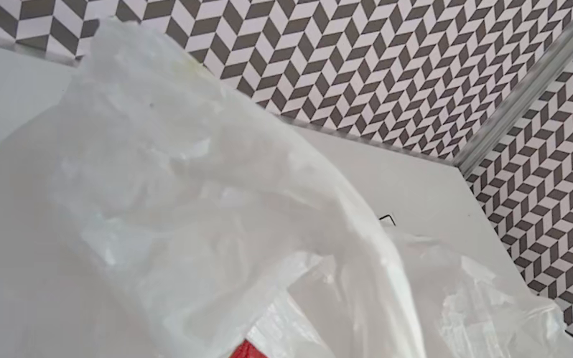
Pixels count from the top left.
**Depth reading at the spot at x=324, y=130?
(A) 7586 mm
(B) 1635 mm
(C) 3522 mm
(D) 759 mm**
D

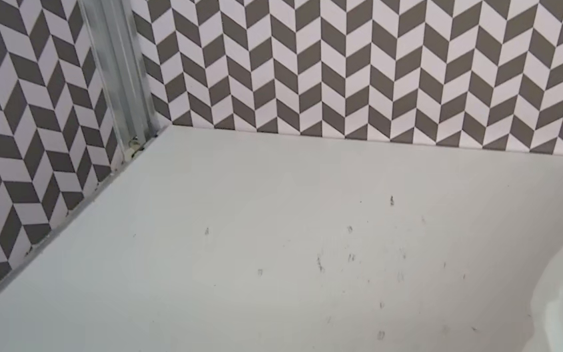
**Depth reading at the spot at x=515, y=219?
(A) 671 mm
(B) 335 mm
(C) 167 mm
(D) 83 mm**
B

